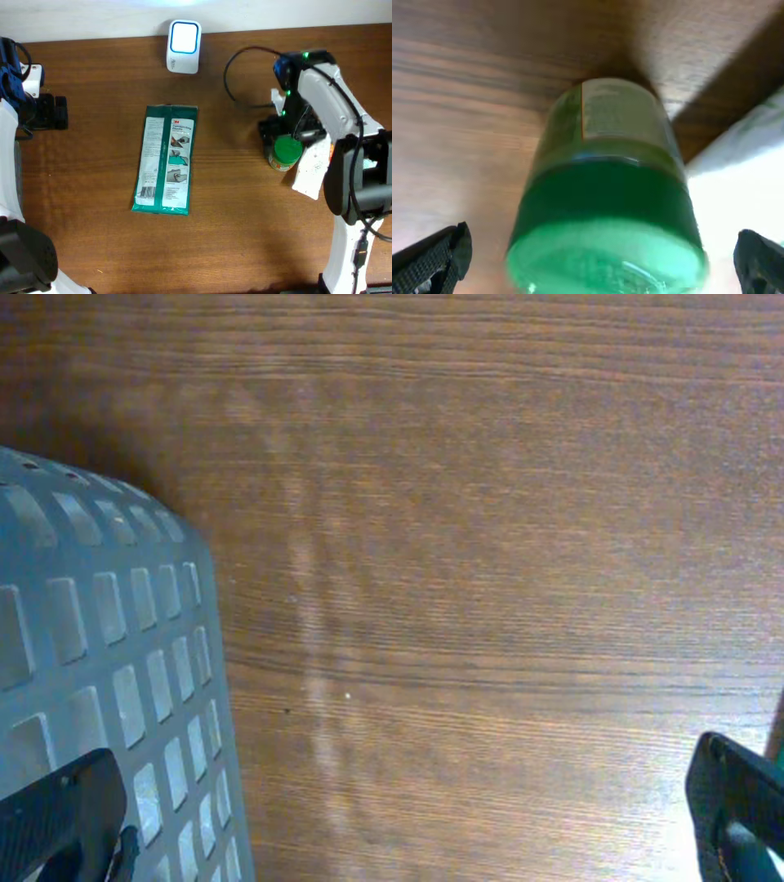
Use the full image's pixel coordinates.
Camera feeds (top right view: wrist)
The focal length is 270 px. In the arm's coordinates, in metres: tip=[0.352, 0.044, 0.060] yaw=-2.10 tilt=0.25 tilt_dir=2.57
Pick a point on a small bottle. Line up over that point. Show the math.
Small bottle: at (610, 163)
Where the gripper would land: (594, 243)
Offset right in the image ≈ 0.004 m
Offset up in the image ≈ 0.033 m
Image right, in the arm's axes = (cos(yaw), sin(yaw)) = (cos(-2.10), sin(-2.10)) = (-0.505, -0.863)
Image up, in the arm's axes = (-sin(yaw), cos(yaw)) = (0.863, -0.505)
Move = offset right × image right + offset up × image up = 0.004 × (-0.505, -0.863) + 0.033 × (0.863, -0.505) = (0.026, -0.020) m
Goal = tip + move = (0.352, 0.044) + (0.026, -0.020) = (0.378, 0.024) m
Distance to move = √(0.026² + (-0.020)²) = 0.033 m
Lined up before moving (within 0.02 m)? 0.033 ≥ 0.02, so no
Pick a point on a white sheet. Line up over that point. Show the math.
White sheet: at (778, 163)
Where the gripper would land: (594, 243)
Offset right in the image ≈ 0.077 m
Offset up in the image ≈ 0.010 m
Image right, in the arm's axes = (cos(yaw), sin(yaw)) = (cos(-2.10), sin(-2.10)) = (-0.505, -0.863)
Image up, in the arm's axes = (-sin(yaw), cos(yaw)) = (0.863, -0.505)
Move = offset right × image right + offset up × image up = 0.077 × (-0.505, -0.863) + 0.010 × (0.863, -0.505) = (-0.030, -0.072) m
Goal = tip + move = (0.352, 0.044) + (-0.030, -0.072) = (0.322, -0.028) m
Distance to move = √((-0.030)² + (-0.072)²) = 0.078 m
Lined up before moving (within 0.02 m)? 0.078 ≥ 0.02, so no
